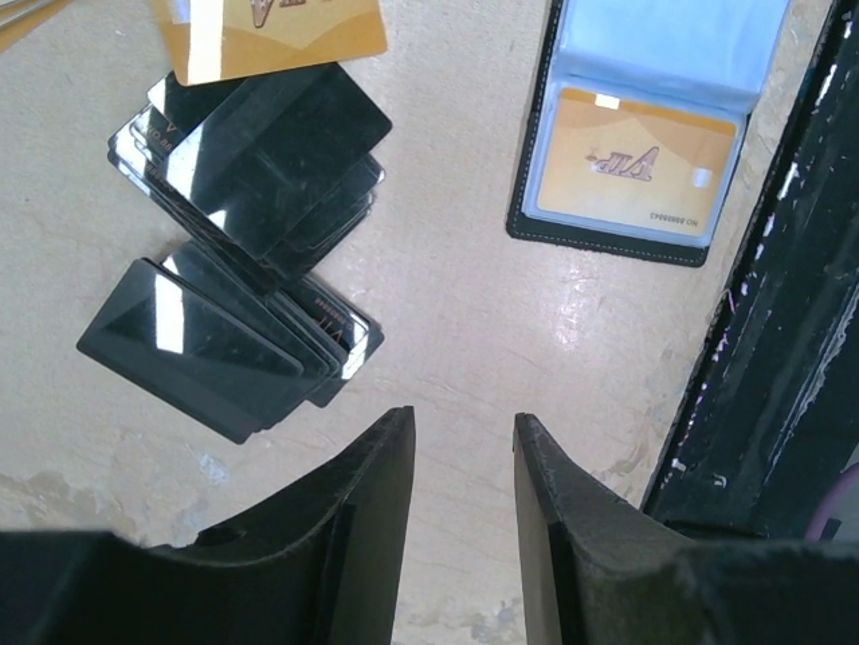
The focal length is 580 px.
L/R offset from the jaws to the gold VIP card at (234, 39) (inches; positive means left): +4
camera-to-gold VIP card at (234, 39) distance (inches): 9
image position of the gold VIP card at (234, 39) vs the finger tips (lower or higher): higher
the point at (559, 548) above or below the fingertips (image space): below
